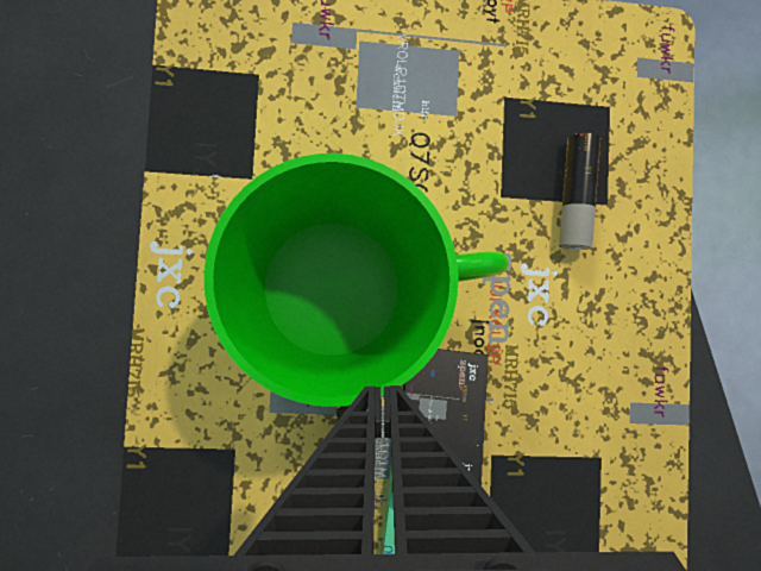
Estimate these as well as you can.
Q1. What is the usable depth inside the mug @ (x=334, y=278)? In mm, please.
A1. 93

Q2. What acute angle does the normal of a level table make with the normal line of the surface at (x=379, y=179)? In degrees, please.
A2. 88

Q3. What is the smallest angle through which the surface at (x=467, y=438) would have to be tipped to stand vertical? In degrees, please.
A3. 80

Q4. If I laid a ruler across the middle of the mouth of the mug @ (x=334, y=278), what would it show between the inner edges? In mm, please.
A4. 89

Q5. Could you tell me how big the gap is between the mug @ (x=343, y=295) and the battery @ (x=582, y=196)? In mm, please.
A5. 62

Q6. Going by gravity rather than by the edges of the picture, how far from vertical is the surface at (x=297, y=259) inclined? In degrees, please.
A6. 90

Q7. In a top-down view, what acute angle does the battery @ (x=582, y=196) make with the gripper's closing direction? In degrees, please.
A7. 84

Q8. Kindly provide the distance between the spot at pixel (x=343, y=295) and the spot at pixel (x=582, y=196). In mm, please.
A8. 146

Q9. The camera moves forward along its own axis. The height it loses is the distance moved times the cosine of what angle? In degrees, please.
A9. 6

